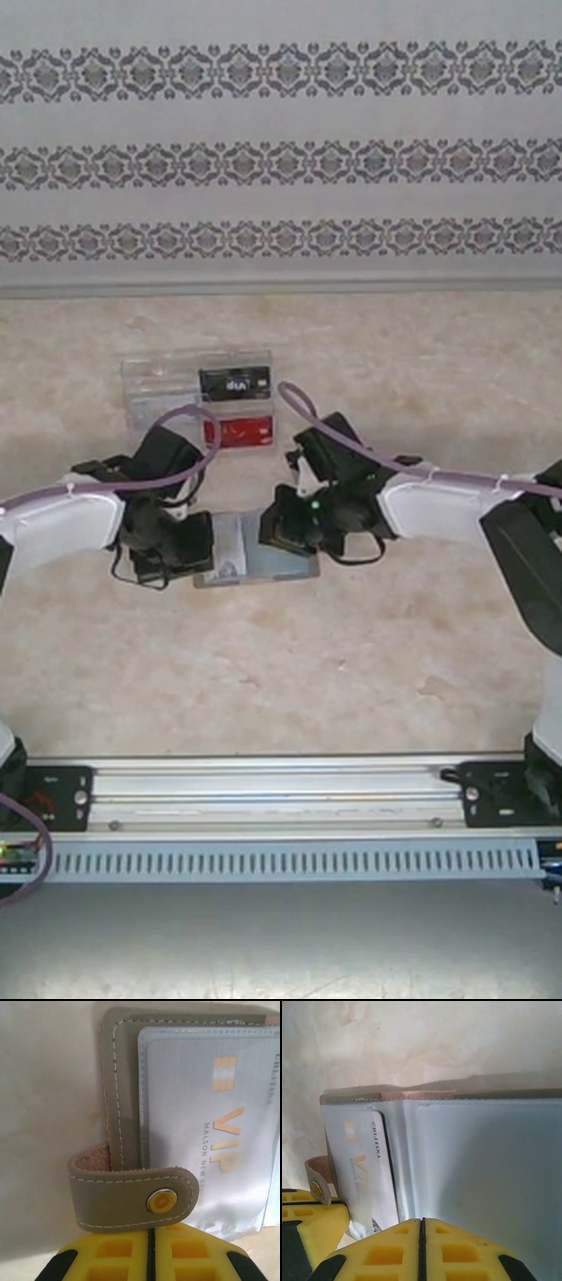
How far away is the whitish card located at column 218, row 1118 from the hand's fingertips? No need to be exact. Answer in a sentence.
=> The distance from the fingertips to the whitish card located at column 218, row 1118 is 5 cm.
